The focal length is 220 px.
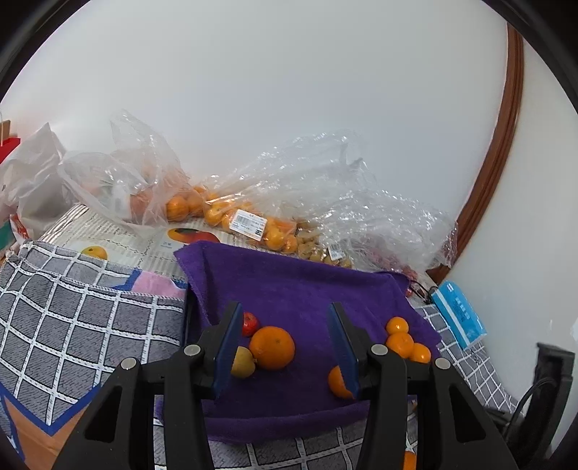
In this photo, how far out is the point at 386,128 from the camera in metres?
0.391

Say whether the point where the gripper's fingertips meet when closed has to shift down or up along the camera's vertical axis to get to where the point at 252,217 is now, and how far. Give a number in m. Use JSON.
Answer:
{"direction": "up", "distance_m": 0.089}

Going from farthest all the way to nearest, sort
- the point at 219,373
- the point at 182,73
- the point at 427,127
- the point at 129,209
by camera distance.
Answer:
the point at 427,127, the point at 182,73, the point at 129,209, the point at 219,373

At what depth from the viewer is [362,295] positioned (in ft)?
1.129

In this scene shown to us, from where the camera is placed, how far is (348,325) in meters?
0.092

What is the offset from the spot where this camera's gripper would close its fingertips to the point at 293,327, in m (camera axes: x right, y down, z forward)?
(0.009, 0.052, 0.112)

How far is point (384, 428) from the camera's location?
40mm

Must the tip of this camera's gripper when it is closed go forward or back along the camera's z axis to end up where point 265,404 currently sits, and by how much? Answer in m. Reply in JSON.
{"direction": "forward", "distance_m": 0.026}

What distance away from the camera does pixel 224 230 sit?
36.2 centimetres

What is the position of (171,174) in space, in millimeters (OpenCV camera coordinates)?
(-152, -103, 257)

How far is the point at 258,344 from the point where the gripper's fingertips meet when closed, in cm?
7.0

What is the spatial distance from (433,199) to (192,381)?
2.164 ft

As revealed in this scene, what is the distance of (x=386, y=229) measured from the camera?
36.9 centimetres

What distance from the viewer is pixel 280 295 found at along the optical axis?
28.0cm

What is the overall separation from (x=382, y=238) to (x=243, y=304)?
267 millimetres

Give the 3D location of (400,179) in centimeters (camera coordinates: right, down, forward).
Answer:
(27.8, -17.2, 46.4)

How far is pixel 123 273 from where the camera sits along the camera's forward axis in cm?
20.4

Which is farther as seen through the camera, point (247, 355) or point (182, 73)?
point (182, 73)

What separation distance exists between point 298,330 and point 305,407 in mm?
92

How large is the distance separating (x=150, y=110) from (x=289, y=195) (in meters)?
0.319

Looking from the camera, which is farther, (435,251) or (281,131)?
(435,251)

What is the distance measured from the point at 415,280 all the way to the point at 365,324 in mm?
235

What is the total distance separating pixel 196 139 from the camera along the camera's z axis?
350 millimetres

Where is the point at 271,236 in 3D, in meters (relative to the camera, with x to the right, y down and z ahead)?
(-0.023, -0.024, 0.355)

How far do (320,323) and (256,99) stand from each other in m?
0.381

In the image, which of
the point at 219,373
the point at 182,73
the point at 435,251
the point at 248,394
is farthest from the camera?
the point at 435,251

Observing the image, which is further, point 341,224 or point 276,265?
point 341,224
